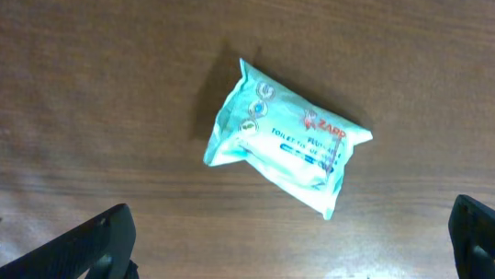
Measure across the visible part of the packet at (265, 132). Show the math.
True size ≈ 10.8 cm
Edge pixels: (220, 109), (344, 173)
Size in pixels = √((344 - 220)² + (173 - 109)²) = 140 px
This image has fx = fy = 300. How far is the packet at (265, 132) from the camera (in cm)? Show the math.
Depth = focal length · true size / size in pixels = 300 · 10.8 / 140 = 23.1 cm
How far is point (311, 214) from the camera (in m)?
0.267
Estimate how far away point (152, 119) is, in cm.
23.2
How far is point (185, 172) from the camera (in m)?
0.241
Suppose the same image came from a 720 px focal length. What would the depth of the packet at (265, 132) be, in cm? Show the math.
Depth = focal length · true size / size in pixels = 720 · 10.8 / 140 = 55.5 cm
